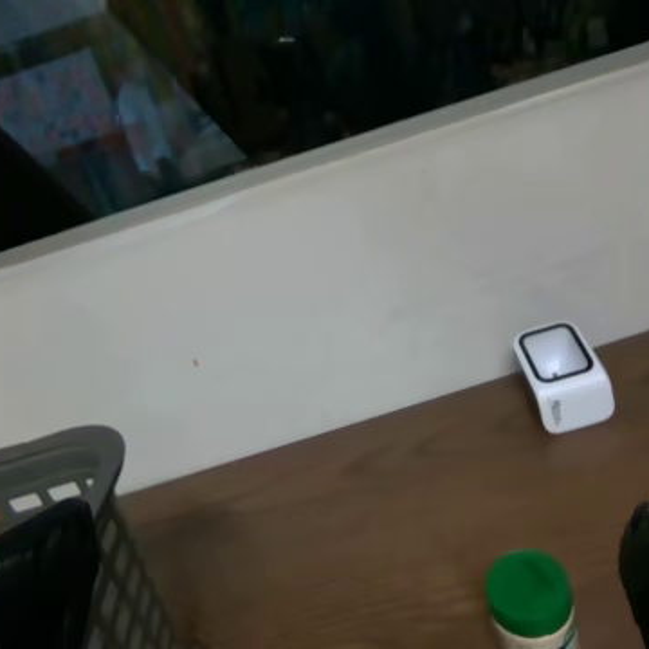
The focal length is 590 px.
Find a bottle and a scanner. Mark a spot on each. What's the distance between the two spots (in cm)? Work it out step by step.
Bottle: pixel (530, 601), depth ≈ 44.3 cm
Scanner: pixel (565, 377), depth ≈ 69.2 cm
Offset in the image plane ≈ 18.8 cm
Depth offset = 69.2 - 44.3 = 24.9 cm
Total distance = √(offset in the image plane² + depth offset²) = √(18.8² + 24.9²) = 31.2 cm
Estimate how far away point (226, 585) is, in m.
0.649
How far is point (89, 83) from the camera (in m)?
0.663
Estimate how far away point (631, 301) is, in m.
0.806
